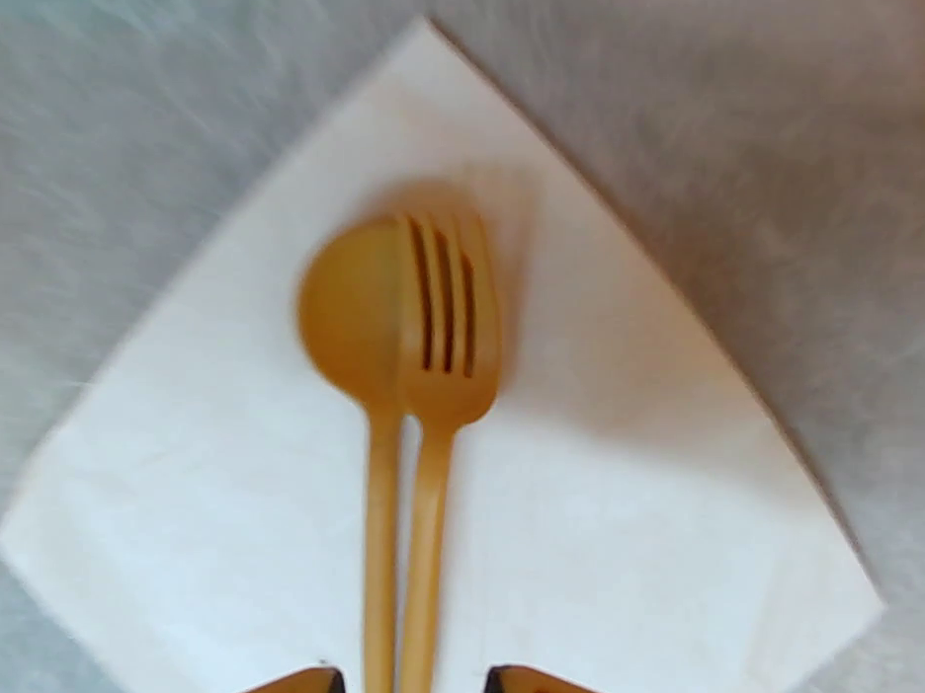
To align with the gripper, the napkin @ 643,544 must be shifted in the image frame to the left.
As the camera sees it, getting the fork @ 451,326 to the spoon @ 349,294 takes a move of 0.8 inches left, 0.3 inches up and 0.1 inches forward.
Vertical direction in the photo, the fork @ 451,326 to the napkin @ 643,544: down.
